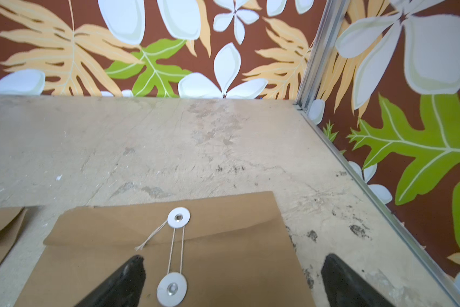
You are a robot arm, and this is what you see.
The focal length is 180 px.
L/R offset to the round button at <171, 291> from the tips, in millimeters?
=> 53 to the left
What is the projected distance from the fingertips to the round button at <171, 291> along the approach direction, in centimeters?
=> 3.0
